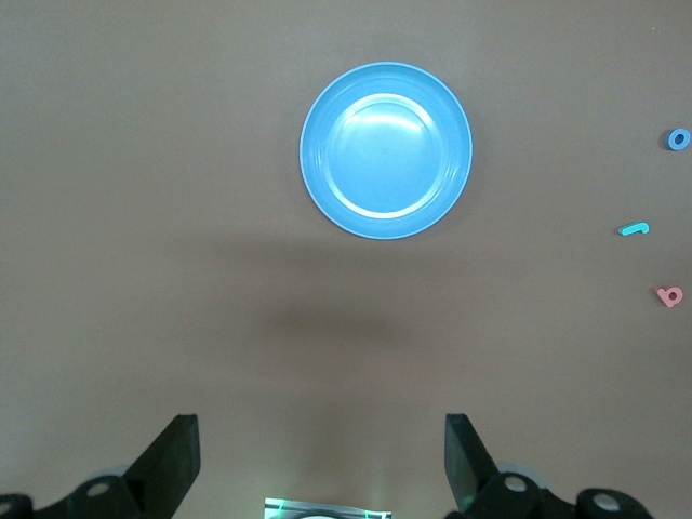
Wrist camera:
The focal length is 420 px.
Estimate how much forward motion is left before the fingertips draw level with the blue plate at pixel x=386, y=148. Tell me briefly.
Still 0.347 metres.

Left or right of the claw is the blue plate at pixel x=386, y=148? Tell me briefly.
Right, that's it.

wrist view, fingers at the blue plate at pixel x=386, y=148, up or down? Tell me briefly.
The answer is up.

